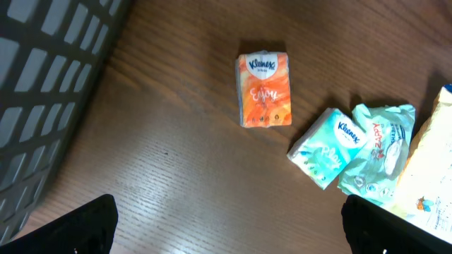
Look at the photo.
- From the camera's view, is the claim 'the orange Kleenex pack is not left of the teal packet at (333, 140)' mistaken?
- Yes
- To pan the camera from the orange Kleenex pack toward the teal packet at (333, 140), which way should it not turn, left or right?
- Left
